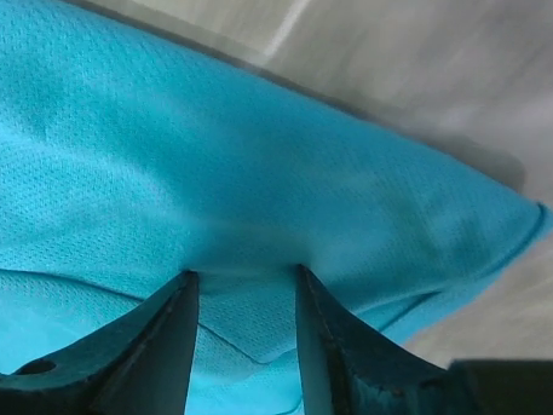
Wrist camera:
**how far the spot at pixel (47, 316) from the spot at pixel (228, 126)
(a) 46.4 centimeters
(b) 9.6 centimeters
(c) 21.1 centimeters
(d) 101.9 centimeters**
b

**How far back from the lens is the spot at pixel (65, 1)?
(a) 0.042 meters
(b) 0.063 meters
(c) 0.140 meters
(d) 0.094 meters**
d

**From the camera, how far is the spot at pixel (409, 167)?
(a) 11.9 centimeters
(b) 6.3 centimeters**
a

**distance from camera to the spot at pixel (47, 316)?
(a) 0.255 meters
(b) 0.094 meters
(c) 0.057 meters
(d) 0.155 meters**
d

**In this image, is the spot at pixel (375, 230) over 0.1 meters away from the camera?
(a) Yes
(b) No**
a

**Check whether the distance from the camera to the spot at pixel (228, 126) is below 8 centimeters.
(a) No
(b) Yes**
a

